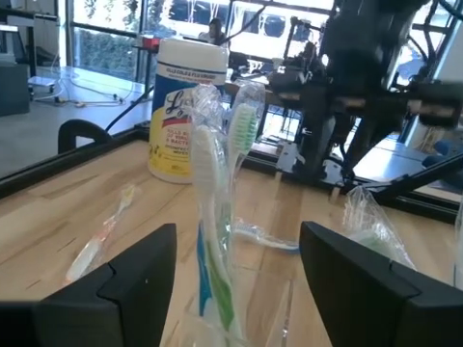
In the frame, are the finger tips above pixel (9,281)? Yes.
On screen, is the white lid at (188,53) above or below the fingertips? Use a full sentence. In the photo, the white lid at (188,53) is above the fingertips.
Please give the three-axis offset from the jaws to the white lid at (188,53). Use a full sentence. To touch the white lid at (188,53), the robot must shift its gripper 4.6 centimetres left, 6.8 centimetres up and 36.7 centimetres forward.
